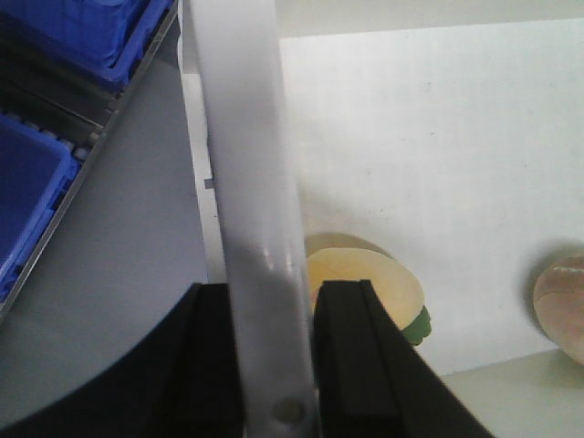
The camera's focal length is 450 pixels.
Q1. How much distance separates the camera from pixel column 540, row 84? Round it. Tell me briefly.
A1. The scene depth at pixel column 540, row 84 is 0.35 m.

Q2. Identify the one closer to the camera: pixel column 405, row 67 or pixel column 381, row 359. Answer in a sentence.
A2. Of pixel column 405, row 67 and pixel column 381, row 359, the one in front from the camera's view is pixel column 381, row 359.

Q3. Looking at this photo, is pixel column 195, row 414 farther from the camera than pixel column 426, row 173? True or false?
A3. False

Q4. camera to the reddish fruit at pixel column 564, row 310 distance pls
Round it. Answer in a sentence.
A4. The range from the camera to the reddish fruit at pixel column 564, row 310 is 0.32 m.

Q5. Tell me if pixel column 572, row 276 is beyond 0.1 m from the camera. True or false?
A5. True

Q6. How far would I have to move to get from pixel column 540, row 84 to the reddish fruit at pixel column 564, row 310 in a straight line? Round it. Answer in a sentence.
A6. The straight-line distance between pixel column 540, row 84 and the reddish fruit at pixel column 564, row 310 is 0.17 m.

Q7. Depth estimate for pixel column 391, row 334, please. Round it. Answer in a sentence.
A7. The camera is separated from pixel column 391, row 334 by 0.09 m.

